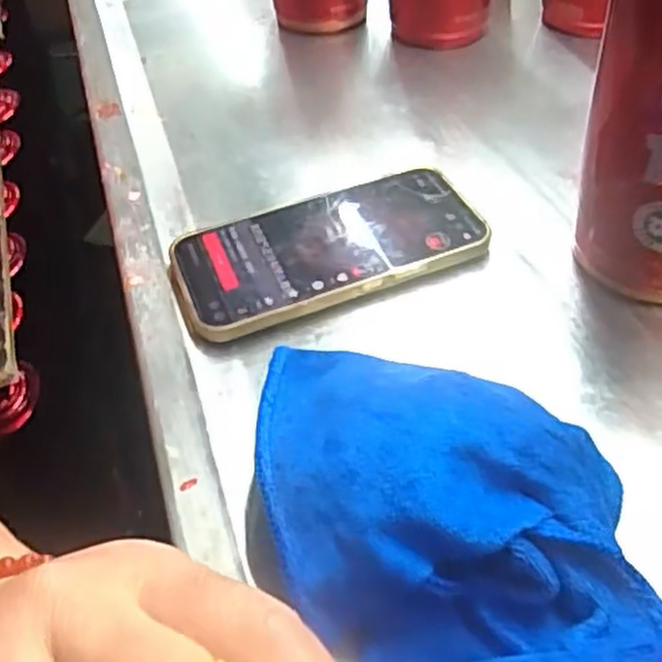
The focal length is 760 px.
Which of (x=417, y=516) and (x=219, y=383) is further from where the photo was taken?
(x=219, y=383)

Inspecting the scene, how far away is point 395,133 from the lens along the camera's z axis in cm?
47.4

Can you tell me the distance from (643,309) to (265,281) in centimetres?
18.2

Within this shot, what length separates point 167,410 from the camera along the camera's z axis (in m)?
0.335

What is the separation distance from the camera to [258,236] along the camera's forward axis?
0.403 m

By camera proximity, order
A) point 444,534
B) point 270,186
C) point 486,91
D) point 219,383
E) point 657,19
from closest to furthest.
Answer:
point 444,534
point 657,19
point 219,383
point 270,186
point 486,91

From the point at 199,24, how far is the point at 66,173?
57.1 centimetres

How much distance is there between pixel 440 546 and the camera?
24.7cm

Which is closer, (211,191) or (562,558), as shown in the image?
(562,558)

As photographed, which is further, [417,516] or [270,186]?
[270,186]

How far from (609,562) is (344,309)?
0.175m

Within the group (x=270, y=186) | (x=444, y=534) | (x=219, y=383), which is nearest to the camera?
(x=444, y=534)

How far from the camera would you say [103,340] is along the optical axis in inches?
44.71

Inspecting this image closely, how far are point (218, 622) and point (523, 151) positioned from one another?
0.363m

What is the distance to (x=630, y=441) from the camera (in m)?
0.316

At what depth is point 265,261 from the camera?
38.7 centimetres

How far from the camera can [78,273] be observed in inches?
43.90

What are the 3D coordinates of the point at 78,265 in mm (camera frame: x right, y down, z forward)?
(-374, -99, 1113)

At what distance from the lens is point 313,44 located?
581 mm

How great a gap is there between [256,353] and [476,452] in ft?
0.454

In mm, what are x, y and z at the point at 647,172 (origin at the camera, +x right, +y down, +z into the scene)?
(130, -66, 306)

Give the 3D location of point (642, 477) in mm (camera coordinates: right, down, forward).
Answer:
(123, 57, 306)

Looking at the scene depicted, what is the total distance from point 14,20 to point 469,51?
100.2 centimetres
